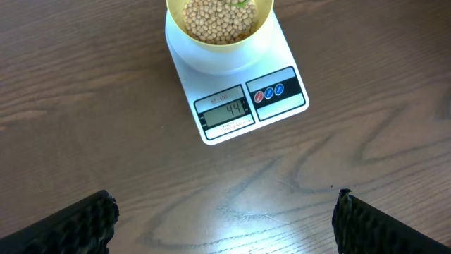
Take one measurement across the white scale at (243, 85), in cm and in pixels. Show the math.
Real size ≈ 15.0 cm
Edges: (181, 81), (287, 43)
Size in the image = √((287 - 181)² + (81 - 43)²) = 113 px
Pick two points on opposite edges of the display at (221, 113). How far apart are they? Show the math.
Real size ≈ 5.2 cm
Edges: (205, 120), (243, 106)
Size in the image = √((243 - 205)² + (120 - 106)²) = 40 px
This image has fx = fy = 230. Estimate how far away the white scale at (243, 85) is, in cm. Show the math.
Distance from the camera = focal length × real size / size in the image = 230 × 15.0 / 113 = 30.5 cm
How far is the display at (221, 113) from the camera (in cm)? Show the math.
Distance from the camera = focal length × real size / size in the image = 230 × 5.2 / 40 = 29.9 cm
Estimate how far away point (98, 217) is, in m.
0.083
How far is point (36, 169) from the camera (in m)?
0.315
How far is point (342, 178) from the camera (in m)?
0.310
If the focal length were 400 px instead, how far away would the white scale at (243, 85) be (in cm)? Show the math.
Distance from the camera = focal length × real size / size in the image = 400 × 15.0 / 113 = 53.1 cm
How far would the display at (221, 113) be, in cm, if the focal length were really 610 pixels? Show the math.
Distance from the camera = focal length × real size / size in the image = 610 × 5.2 / 40 = 79.3 cm
